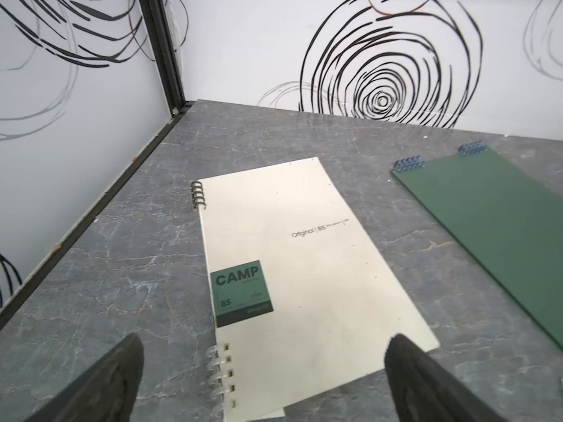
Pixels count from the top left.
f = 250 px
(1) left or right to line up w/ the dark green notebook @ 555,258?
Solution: Right
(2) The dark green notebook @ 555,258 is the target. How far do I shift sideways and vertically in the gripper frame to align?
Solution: 32.4cm right, 9.5cm down
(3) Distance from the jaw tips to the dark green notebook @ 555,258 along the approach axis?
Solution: 16.1cm
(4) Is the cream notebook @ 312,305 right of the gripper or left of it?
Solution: Right
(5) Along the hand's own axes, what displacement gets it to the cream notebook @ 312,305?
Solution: 4.4cm right, 10.7cm down, 11.2cm forward
